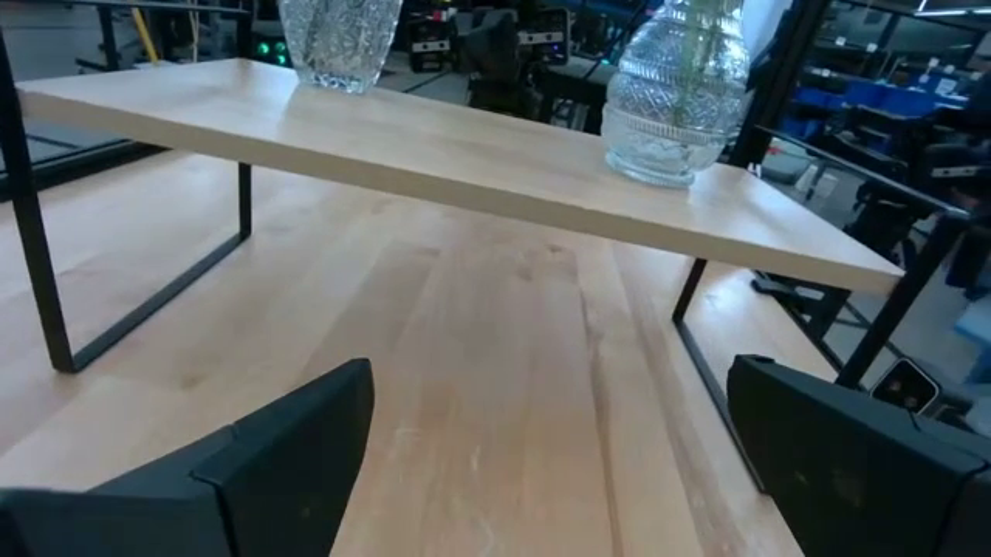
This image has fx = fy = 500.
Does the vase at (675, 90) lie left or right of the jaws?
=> I'd say right.
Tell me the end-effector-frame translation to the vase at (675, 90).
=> Shift 84 mm to the right, 62 mm up and 191 mm forward.
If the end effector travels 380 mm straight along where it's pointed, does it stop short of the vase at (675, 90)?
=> Nope
